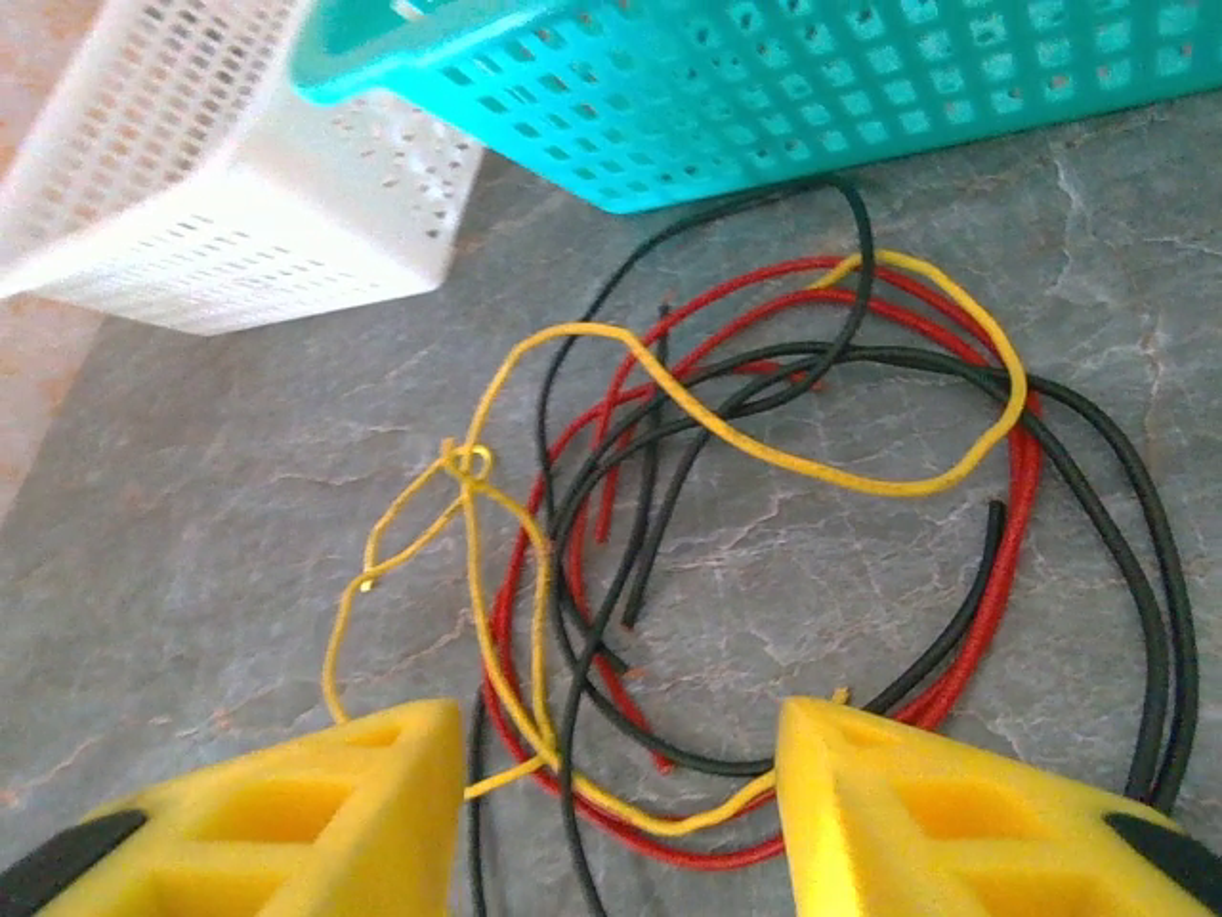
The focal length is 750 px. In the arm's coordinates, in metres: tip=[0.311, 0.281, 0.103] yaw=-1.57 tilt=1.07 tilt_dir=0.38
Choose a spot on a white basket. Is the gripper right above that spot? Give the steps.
White basket: at (180, 195)
Spot straight below the gripper: (849, 782)
Offset right in the image: about -0.132 m
Offset up in the image: about 0.150 m
Image right, in the arm's axes = (cos(yaw), sin(yaw)) = (cos(-1.57), sin(-1.57)) = (0.001, -1.000)
Image up, in the arm's axes = (-sin(yaw), cos(yaw)) = (1.000, 0.001)
Move = offset right * image right + offset up * image up = -0.132 * (0.001, -1.000) + 0.150 * (1.000, 0.001) = (0.150, 0.132) m
Goal = tip + move = (0.311, 0.281) + (0.150, 0.132) = (0.461, 0.413) m
Distance to move = sqrt(0.150^2 + 0.132^2) = 0.200 m
Lined up (within 0.02 m)? 0.200 >= 0.02, so no
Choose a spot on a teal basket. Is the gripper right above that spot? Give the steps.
Teal basket: at (642, 104)
Spot straight below the gripper: (849, 782)
Offset right in the image: about -0.010 m
Offset up in the image: about 0.155 m
Image right, in the arm's axes = (cos(yaw), sin(yaw)) = (cos(-1.57), sin(-1.57)) = (0.001, -1.000)
Image up, in the arm's axes = (-sin(yaw), cos(yaw)) = (1.000, 0.001)
Move = offset right * image right + offset up * image up = -0.010 * (0.001, -1.000) + 0.155 * (1.000, 0.001) = (0.155, 0.010) m
Goal = tip + move = (0.311, 0.281) + (0.155, 0.010) = (0.466, 0.291) m
Distance to move = sqrt(0.155^2 + 0.010^2) = 0.155 m
Lined up (within 0.02 m)? 0.155 >= 0.02, so no
